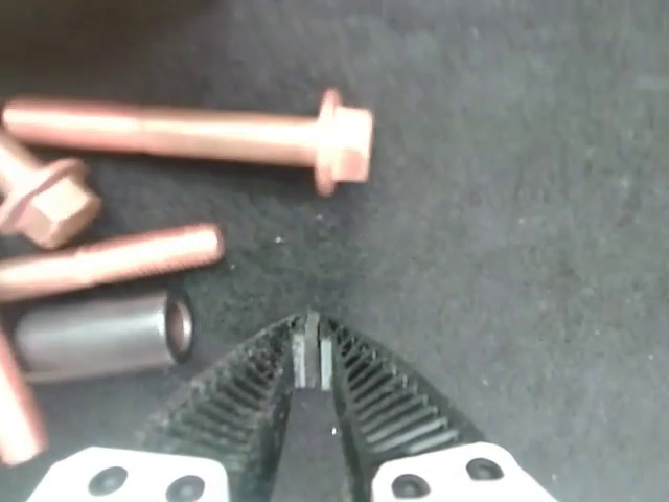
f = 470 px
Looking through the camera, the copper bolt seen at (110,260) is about 126 millimeters away.
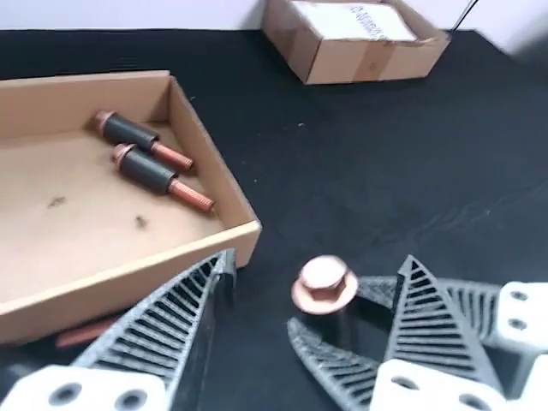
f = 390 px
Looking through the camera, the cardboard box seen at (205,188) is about 275 millimeters away.
